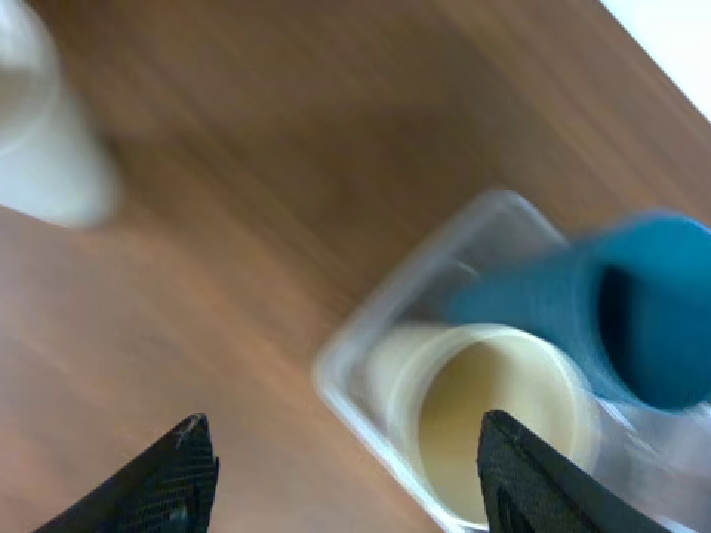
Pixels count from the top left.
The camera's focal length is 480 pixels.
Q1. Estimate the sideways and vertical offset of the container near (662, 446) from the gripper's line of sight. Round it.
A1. 27cm right, then 25cm down.

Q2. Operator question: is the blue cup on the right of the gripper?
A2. Yes.

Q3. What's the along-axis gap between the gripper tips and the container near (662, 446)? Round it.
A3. About 23cm.

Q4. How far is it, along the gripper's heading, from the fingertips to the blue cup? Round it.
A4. About 14cm.

